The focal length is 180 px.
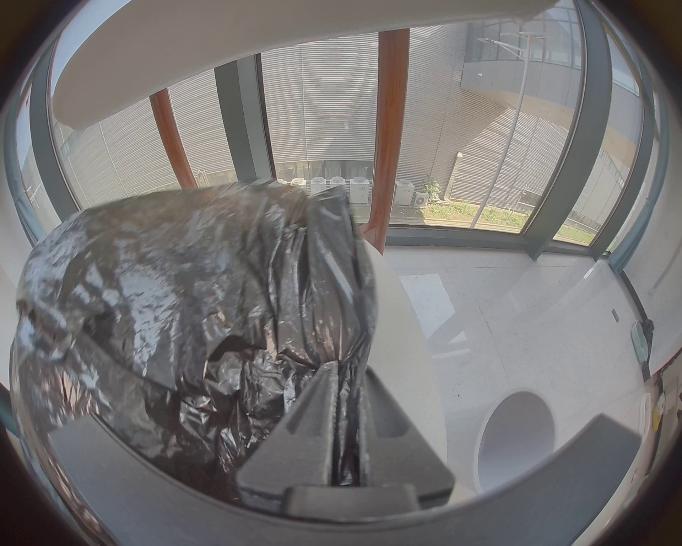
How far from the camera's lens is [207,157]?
406mm

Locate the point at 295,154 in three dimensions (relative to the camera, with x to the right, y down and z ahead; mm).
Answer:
(-145, -373, 506)

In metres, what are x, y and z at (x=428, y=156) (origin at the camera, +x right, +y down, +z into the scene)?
(0.315, -0.416, 0.553)

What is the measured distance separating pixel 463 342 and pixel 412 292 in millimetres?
251

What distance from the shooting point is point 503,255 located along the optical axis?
2.638 ft

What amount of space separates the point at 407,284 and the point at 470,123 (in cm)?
64.1

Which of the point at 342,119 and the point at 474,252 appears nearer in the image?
the point at 342,119

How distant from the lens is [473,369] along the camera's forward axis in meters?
0.478

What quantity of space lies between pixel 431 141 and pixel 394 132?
1.831 feet

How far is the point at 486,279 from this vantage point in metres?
0.692

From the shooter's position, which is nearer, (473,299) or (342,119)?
(342,119)

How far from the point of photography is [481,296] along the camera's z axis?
0.636 meters

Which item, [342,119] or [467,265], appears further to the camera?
[467,265]

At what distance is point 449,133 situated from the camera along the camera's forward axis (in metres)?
0.479

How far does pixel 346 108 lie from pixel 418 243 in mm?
615

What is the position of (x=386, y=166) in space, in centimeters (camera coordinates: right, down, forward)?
(4.5, -10.6, 16.5)

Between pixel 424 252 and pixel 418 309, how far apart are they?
297mm

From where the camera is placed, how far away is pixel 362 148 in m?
0.514

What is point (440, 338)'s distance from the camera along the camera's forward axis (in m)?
0.543

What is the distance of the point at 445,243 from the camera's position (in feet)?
2.643

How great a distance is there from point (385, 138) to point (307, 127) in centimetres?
45.2
